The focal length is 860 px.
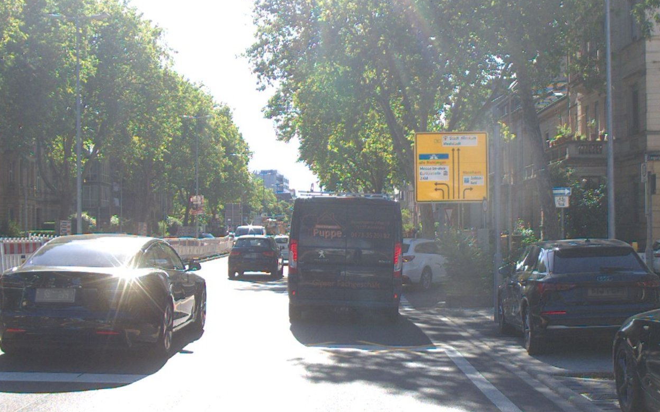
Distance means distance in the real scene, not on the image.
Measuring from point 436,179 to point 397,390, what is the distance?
103 feet

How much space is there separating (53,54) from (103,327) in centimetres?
3973

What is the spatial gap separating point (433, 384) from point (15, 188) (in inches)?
3079

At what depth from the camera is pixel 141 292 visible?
9.60 metres

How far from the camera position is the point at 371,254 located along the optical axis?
14587mm

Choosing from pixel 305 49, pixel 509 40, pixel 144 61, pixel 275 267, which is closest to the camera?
pixel 509 40

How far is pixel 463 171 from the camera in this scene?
38993mm

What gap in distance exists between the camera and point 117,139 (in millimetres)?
69211

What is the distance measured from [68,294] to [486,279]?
484 inches

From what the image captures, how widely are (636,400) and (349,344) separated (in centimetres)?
561

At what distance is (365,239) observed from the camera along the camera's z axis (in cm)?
1465

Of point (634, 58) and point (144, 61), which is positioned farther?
point (144, 61)

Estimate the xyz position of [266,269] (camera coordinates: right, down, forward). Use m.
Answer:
(-2.10, 2.00, 28.19)

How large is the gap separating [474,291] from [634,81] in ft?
73.0

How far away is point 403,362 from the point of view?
1027 cm

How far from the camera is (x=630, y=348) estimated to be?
705 centimetres

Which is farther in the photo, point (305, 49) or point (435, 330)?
point (305, 49)

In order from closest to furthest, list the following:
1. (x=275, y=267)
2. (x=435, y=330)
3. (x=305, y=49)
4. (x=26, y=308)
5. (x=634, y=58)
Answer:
1. (x=26, y=308)
2. (x=435, y=330)
3. (x=275, y=267)
4. (x=634, y=58)
5. (x=305, y=49)

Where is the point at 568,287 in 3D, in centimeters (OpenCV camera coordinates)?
(296, 97, 1049)

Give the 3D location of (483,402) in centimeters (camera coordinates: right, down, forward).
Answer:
(141, 173, 778)

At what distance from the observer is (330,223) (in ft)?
48.2

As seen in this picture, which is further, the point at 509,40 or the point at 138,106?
the point at 138,106

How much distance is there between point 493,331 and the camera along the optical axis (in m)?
13.8
